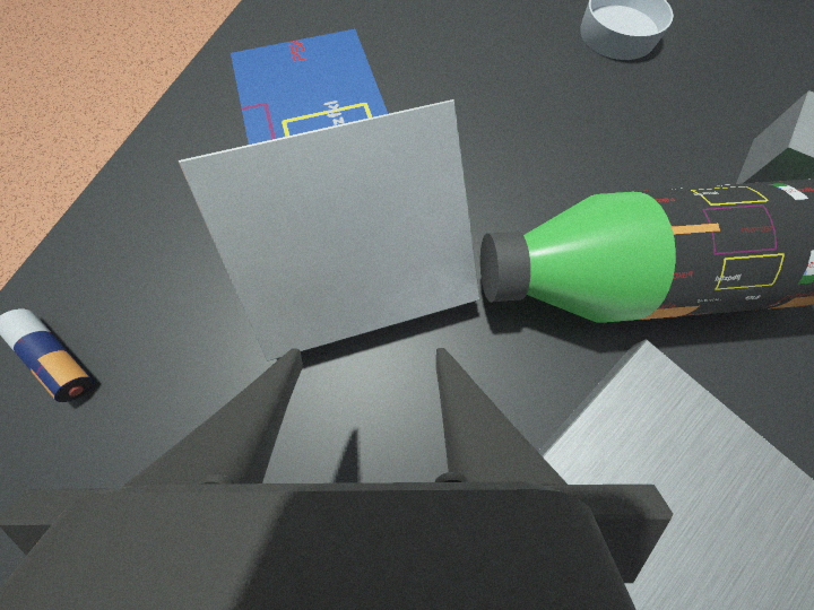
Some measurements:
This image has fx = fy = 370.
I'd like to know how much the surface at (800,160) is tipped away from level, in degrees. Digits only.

90

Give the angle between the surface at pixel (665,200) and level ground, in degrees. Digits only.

23

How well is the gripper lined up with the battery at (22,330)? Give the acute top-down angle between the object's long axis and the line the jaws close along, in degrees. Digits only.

40

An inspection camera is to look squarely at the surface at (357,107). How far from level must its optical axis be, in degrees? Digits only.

90

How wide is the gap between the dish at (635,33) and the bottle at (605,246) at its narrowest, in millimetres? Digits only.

133

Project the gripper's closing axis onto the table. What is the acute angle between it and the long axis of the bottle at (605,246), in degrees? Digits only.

5

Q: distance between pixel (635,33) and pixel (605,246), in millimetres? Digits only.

218

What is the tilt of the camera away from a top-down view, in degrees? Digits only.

22

